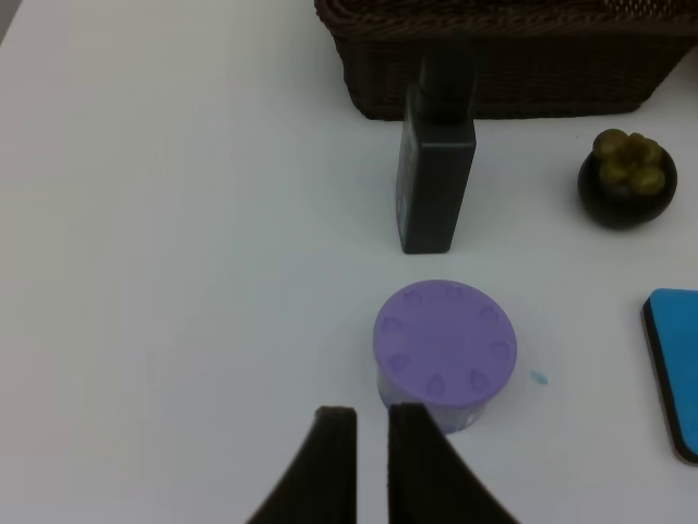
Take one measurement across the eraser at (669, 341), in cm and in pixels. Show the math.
Physical size ~ 9.0 cm
Edge pixels: (669, 288), (669, 430)
Size in the image = 430 - 288 = 142 px
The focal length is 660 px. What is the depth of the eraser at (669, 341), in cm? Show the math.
Depth = focal length * physical size / size in the image = 660 * 9.0 / 142 = 41.8 cm
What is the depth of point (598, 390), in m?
0.394
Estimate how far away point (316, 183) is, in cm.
48.5
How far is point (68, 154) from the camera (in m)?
0.495
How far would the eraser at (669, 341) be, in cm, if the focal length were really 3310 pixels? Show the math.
Depth = focal length * physical size / size in the image = 3310 * 9.0 / 142 = 209.8 cm
